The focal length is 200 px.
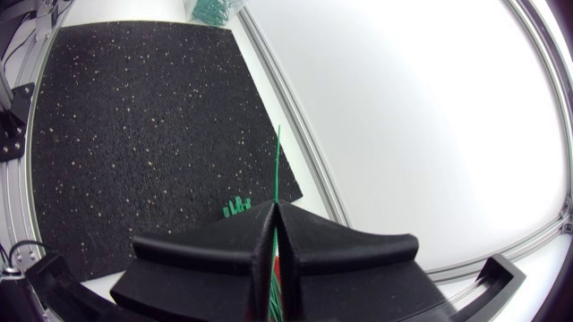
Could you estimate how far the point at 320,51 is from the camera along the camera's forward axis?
539 mm

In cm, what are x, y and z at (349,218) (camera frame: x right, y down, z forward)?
(21.6, 20.5, 56.5)

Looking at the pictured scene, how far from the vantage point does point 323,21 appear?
0.505m

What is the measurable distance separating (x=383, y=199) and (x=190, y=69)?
0.606m

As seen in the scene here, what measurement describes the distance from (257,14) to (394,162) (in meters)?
0.732

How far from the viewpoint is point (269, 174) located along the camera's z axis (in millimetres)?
476

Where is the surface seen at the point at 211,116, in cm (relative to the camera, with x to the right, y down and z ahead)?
(-14.9, -7.7, 43.8)

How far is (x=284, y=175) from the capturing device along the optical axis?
50.4cm

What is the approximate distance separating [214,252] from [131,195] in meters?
0.336

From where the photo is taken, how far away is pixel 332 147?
57.6 cm

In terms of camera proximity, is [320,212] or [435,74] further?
[320,212]

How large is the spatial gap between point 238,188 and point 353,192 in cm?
33.0

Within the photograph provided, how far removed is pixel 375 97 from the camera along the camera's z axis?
0.457 meters

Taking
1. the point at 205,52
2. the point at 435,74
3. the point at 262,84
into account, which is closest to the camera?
the point at 435,74

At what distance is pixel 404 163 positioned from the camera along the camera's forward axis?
0.432m

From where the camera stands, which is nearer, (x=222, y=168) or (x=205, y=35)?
(x=222, y=168)

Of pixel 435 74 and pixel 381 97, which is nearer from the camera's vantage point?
pixel 435 74

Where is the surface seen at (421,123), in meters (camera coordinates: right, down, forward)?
(0.332, -0.063, 0.386)

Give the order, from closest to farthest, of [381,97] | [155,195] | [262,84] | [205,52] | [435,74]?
1. [155,195]
2. [435,74]
3. [381,97]
4. [205,52]
5. [262,84]

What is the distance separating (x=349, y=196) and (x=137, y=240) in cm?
58.7

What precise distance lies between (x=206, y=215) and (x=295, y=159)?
304mm

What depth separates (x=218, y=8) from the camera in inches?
20.50

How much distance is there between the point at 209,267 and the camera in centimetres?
3.6
